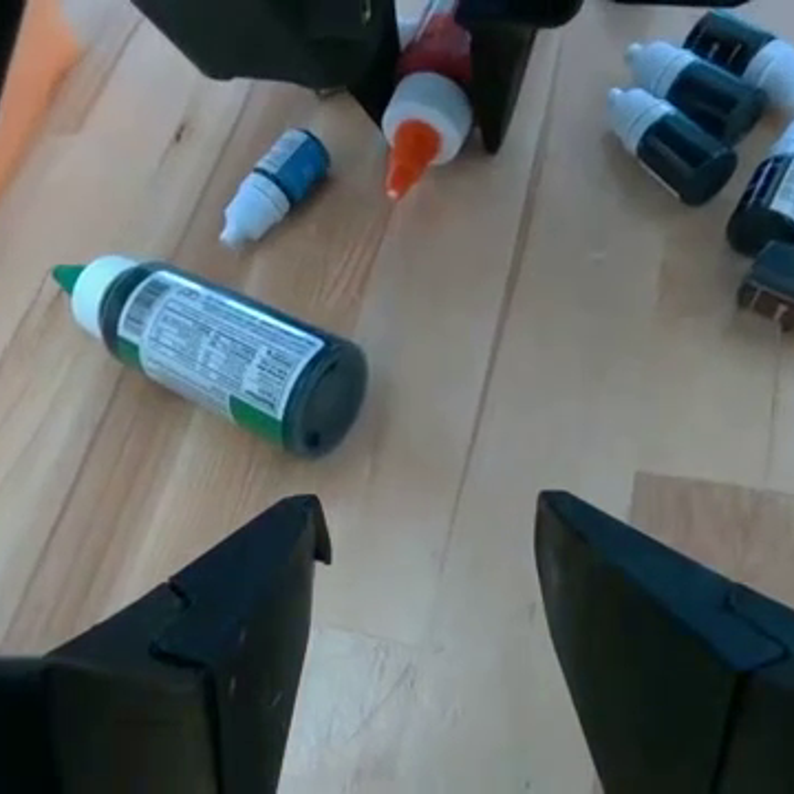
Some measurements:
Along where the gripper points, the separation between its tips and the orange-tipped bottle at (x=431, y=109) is fourteen centimetres.
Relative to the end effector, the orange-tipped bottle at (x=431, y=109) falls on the right.
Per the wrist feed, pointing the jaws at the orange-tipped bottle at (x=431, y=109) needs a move up.
